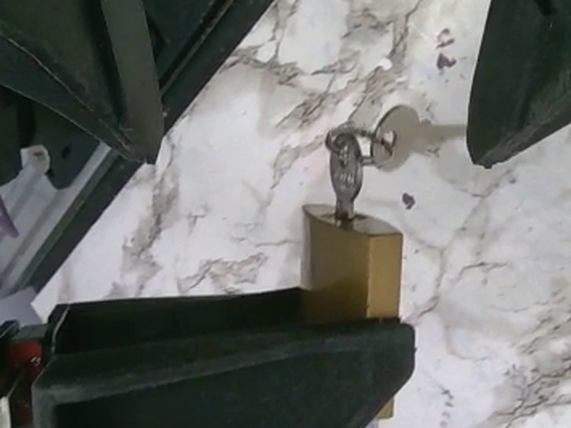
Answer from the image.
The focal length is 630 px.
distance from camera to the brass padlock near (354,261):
6 in
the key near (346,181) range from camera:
6 in
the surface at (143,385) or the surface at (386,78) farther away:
The surface at (386,78)
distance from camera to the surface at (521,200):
12 in
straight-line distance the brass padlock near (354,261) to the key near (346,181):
1 in
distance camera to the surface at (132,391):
5 in
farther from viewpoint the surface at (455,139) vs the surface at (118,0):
The surface at (455,139)
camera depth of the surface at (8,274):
27 in
